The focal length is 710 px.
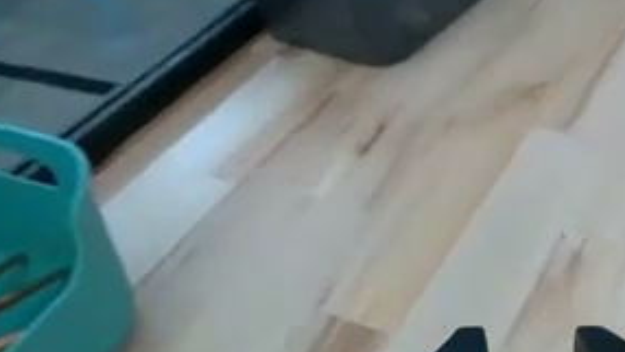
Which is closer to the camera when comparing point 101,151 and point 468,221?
point 468,221

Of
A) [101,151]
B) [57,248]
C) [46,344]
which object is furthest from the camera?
[101,151]

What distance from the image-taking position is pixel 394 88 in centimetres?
42.7

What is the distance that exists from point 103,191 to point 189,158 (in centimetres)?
4.8

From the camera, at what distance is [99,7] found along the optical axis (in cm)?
283.1

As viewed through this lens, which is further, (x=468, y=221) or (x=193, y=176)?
(x=193, y=176)

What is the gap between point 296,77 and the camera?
1.521 feet

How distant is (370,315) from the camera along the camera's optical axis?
0.296 meters

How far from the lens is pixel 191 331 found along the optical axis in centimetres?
31.8

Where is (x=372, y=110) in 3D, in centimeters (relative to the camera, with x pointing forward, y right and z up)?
(41.4, 3.6, 3.7)

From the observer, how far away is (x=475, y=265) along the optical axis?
301 mm

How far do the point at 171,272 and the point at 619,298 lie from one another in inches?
8.10

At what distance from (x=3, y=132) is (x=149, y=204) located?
0.286 feet

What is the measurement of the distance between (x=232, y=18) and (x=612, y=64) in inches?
10.08

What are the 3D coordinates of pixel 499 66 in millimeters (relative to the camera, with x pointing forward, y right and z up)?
(416, 112, 66)

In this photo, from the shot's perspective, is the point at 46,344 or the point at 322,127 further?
the point at 322,127

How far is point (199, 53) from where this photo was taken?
0.489 meters

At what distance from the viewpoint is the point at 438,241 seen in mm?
319

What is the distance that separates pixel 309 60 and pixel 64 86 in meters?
2.074

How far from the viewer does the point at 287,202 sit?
0.370 metres

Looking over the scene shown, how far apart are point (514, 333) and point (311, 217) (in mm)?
125

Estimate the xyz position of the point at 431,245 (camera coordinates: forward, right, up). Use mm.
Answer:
(318, 54, -32)

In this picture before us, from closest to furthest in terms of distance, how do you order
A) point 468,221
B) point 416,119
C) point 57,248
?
1. point 468,221
2. point 57,248
3. point 416,119
